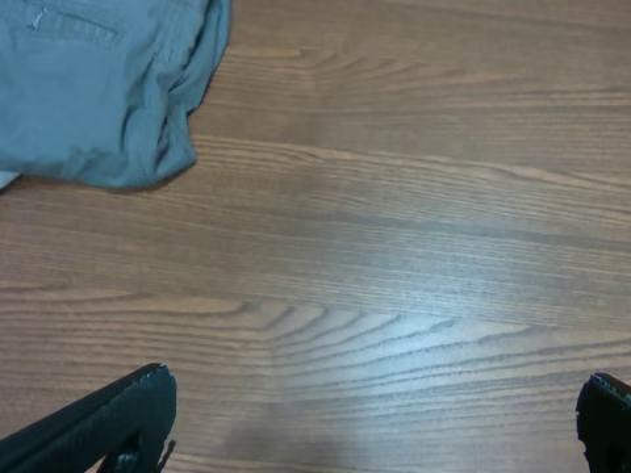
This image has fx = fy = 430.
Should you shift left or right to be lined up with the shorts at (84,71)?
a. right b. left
b
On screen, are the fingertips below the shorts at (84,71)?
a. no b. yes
b
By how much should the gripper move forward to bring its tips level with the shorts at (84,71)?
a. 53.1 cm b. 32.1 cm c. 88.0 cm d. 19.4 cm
b
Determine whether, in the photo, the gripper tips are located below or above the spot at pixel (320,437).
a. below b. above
b
